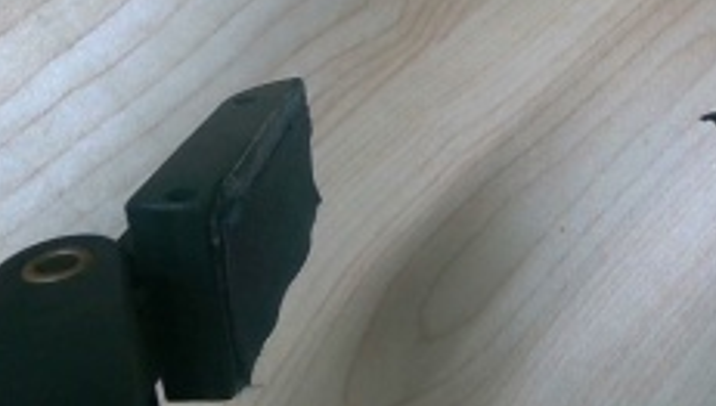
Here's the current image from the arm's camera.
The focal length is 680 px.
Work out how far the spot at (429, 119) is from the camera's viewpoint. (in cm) around 15.5 cm
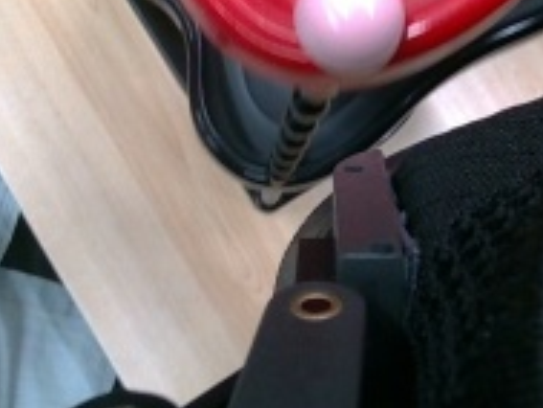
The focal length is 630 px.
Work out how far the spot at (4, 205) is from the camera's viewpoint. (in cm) around 54.7 cm
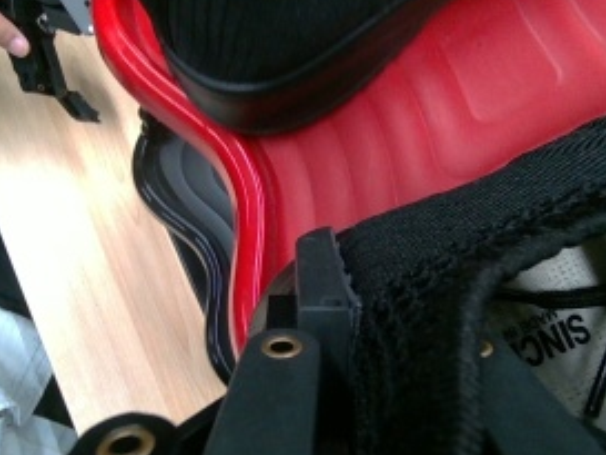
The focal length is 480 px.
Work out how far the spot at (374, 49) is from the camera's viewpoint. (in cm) around 18.6 cm
